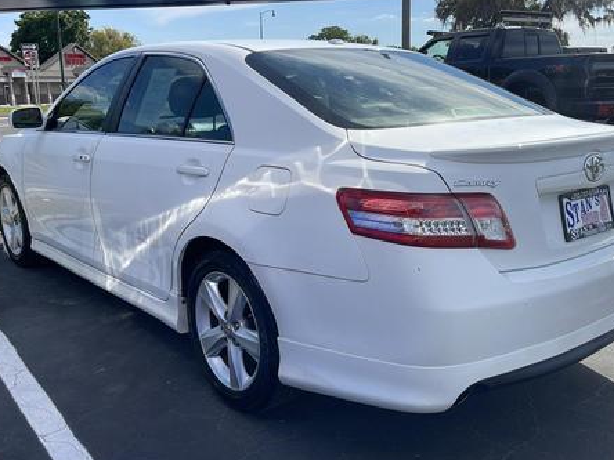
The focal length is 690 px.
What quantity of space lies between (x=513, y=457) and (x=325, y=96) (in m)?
1.68

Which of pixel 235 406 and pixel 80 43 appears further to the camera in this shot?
pixel 80 43

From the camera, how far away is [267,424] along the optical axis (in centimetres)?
301

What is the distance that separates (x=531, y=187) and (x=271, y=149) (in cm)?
103

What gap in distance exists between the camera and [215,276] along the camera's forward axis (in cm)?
308

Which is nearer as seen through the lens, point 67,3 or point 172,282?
point 67,3

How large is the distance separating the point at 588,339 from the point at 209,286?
1.63m

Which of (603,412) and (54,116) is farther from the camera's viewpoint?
(54,116)

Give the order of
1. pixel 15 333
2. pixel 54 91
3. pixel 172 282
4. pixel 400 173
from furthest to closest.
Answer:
pixel 54 91, pixel 15 333, pixel 172 282, pixel 400 173

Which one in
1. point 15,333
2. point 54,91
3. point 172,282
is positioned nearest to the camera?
point 172,282

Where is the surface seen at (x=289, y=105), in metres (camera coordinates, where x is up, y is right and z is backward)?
(0.51, -0.07, -2.84)

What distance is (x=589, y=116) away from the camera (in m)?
10.9

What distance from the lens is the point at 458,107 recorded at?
3.13m

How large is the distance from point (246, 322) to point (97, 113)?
1906 millimetres

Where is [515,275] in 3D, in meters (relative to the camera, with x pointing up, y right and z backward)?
(-0.16, 0.73, -2.36)

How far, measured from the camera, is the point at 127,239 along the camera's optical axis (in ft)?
12.2

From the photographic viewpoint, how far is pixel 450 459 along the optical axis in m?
2.69

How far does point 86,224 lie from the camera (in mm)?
4140

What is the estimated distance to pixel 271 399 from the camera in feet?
9.79

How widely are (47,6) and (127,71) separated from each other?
239 centimetres

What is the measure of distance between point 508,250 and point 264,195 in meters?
0.96

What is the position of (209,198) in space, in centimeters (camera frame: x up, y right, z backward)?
(14, -42, -301)

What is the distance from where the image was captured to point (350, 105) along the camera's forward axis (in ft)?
9.52
